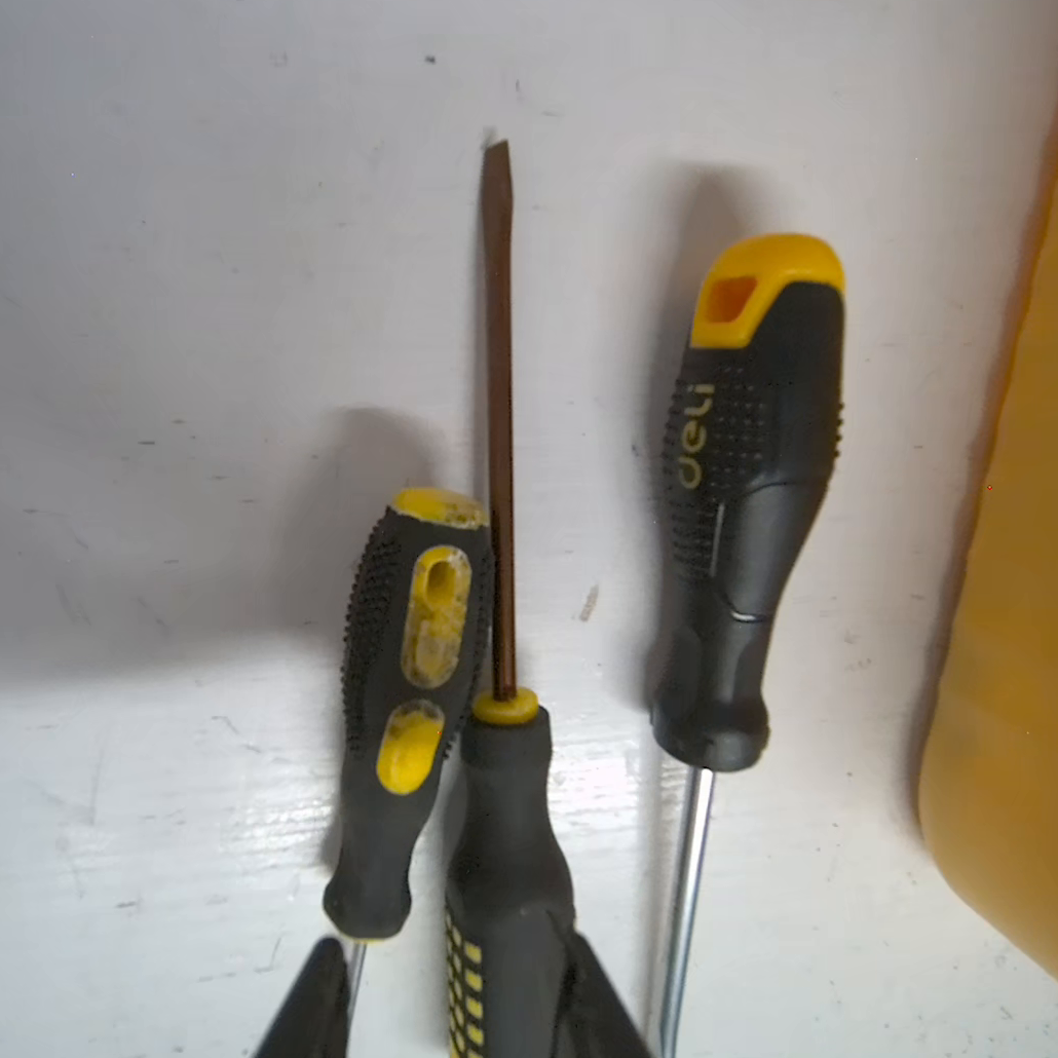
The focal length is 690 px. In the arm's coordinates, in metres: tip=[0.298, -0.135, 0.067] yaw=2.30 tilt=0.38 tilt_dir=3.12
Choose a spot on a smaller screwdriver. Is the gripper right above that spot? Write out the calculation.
Smaller screwdriver: pixel (401, 694)
Spot straight below the gripper: (397, 824)
Gap right in the picture ≈ 0.000 m
Gap up in the picture ≈ 0.025 m
Picture right, in the arm's axes = (cos(yaw), sin(yaw)) = (cos(2.30), sin(2.30)) = (-0.666, 0.746)
Picture up, in the arm's axes = (-sin(yaw), cos(yaw)) = (-0.746, -0.666)
Move = gap right · picture right + gap up · picture up = 0.000 · (-0.666, 0.746) + 0.025 · (-0.746, -0.666) = (-0.019, -0.017) m
Target = tip + move = (0.298, -0.135) + (-0.019, -0.017) = (0.279, -0.152) m
Length of the move = √((-0.019)² + (-0.017)²) = 0.025 m
Lined up (within 0.02 m)? 0.025 ≥ 0.02, so no
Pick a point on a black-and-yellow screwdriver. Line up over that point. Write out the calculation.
Black-and-yellow screwdriver: pixel (503, 843)
Spot straight below the gripper: (397, 824)
Gap right in the picture ≈ 0.021 m
Gap up in the picture ≈ -0.007 m
Picture right, in the arm's axes = (cos(yaw), sin(yaw)) = (cos(2.30), sin(2.30)) = (-0.666, 0.746)
Picture up, in the arm's axes = (-sin(yaw), cos(yaw)) = (-0.746, -0.666)
Move = gap right · picture right + gap up · picture up = 0.021 · (-0.666, 0.746) + (-0.007) · (-0.746, -0.666) = (-0.009, 0.020) m
Target = tip + move = (0.298, -0.135) + (-0.009, 0.020) = (0.289, -0.115) m
Length of the move = √((-0.009)² + 0.020²) = 0.022 m
Lined up already (within 0.02 m)? 0.022 ≥ 0.02, so no
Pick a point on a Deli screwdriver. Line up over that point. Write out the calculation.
Deli screwdriver: pixel (745, 504)
Spot straight below the gripper: (397, 824)
Gap right in the picture ≈ 0.063 m
Gap up in the picture ≈ 0.054 m
Picture right, in the arm's axes = (cos(yaw), sin(yaw)) = (cos(2.30), sin(2.30)) = (-0.666, 0.746)
Picture up, in the arm's axes = (-sin(yaw), cos(yaw)) = (-0.746, -0.666)
Move = gap right · picture right + gap up · picture up = 0.063 · (-0.666, 0.746) + 0.054 · (-0.746, -0.666) = (-0.082, 0.011) m
Target = tip + move = (0.298, -0.135) + (-0.082, 0.011) = (0.216, -0.124) m
Length of the move = √((-0.082)² + 0.011²) = 0.083 m
Lined up already (within 0.02 m)? 0.083 ≥ 0.02, so no
